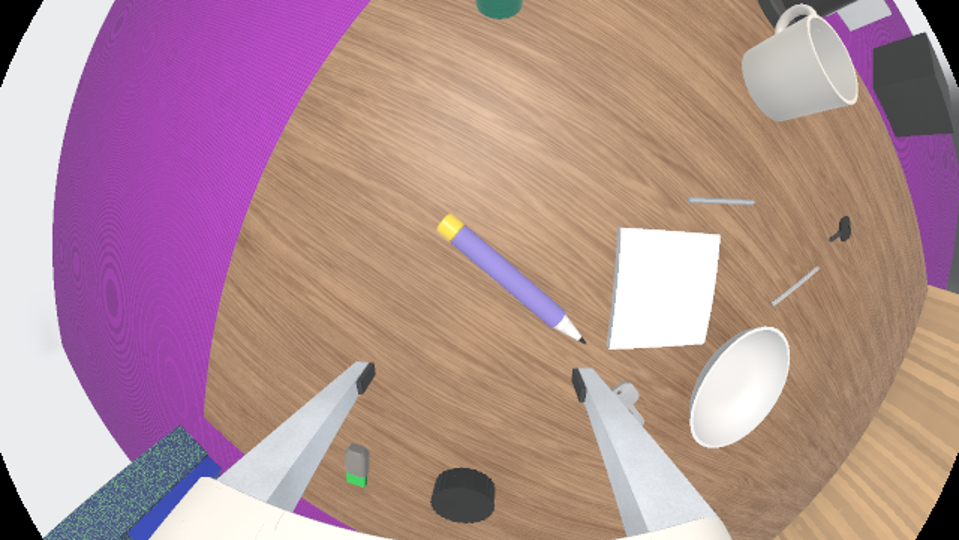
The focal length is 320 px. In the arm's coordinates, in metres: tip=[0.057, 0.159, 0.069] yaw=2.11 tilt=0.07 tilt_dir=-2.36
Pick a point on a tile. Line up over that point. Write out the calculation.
Tile: at (661, 288)
Going straight down, the gripper lands at: (482, 313)
Offset right in the picture ≈ 0.130 m
Offset up in the picture ≈ 0.021 m
Picture right, in the arm's axes = (cos(yaw), sin(yaw)) = (cos(2.11), sin(2.11)) = (-0.513, 0.858)
Picture up, in the arm's axes = (-sin(yaw), cos(yaw)) = (-0.858, -0.513)
Move = offset right * picture right + offset up * picture up = 0.130 * (-0.513, 0.858) + 0.021 * (-0.858, -0.513) = (-0.085, 0.101) m
Target = tip + move = (0.057, 0.159) + (-0.085, 0.101) = (-0.028, 0.260) m
Distance to move = sqrt((-0.085)^2 + 0.101^2) = 0.132 m
Already lined up (within 0.02 m)? 0.132 >= 0.02, so no
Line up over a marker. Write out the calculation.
Marker: at (507, 275)
Going straight down, the gripper lands at: (482, 313)
Offset right in the picture ≈ 0.016 m
Offset up in the picture ≈ 0.031 m
Picture right, in the arm's axes = (cos(yaw), sin(yaw)) = (cos(2.11), sin(2.11)) = (-0.513, 0.858)
Picture up, in the arm's axes = (-sin(yaw), cos(yaw)) = (-0.858, -0.513)
Move = offset right * picture right + offset up * picture up = 0.016 * (-0.513, 0.858) + 0.031 * (-0.858, -0.513) = (-0.035, -0.002) m
Target = tip + move = (0.057, 0.159) + (-0.035, -0.002) = (0.022, 0.157) m
Distance to move = sqrt((-0.035)^2 + (-0.002)^2) = 0.035 m
Already lined up (within 0.02 m)? 0.035 >= 0.02, so no
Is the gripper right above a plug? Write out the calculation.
Plug: at (357, 464)
Going straight down, the gripper lands at: (482, 313)
Offset right in the picture ≈ -0.115 m
Offset up in the picture ≈ -0.149 m
Picture right, in the arm's axes = (cos(yaw), sin(yaw)) = (cos(2.11), sin(2.11)) = (-0.513, 0.858)
Picture up, in the arm's axes = (-sin(yaw), cos(yaw)) = (-0.858, -0.513)
Move = offset right * picture right + offset up * picture up = -0.115 * (-0.513, 0.858) + (-0.149) * (-0.858, -0.513) = (0.187, -0.022) m
Target = tip + move = (0.057, 0.159) + (0.187, -0.022) = (0.244, 0.137) m
Distance to move = sqrt(0.187^2 + (-0.022)^2) = 0.188 m
Lined up (within 0.02 m)? 0.188 >= 0.02, so no
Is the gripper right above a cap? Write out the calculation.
Cap: at (463, 495)
Going straight down, the gripper lands at: (482, 313)
Offset right in the picture ≈ -0.015 m
Offset up in the picture ≈ -0.163 m
Picture right, in the arm's axes = (cos(yaw), sin(yaw)) = (cos(2.11), sin(2.11)) = (-0.513, 0.858)
Picture up, in the arm's axes = (-sin(yaw), cos(yaw)) = (-0.858, -0.513)
Move = offset right * picture right + offset up * picture up = -0.015 * (-0.513, 0.858) + (-0.163) * (-0.858, -0.513) = (0.148, 0.071) m
Target = tip + move = (0.057, 0.159) + (0.148, 0.071) = (0.205, 0.230) m
Distance to move = sqrt(0.148^2 + 0.071^2) = 0.164 m
Lined up (within 0.02 m)? 0.164 >= 0.02, so no
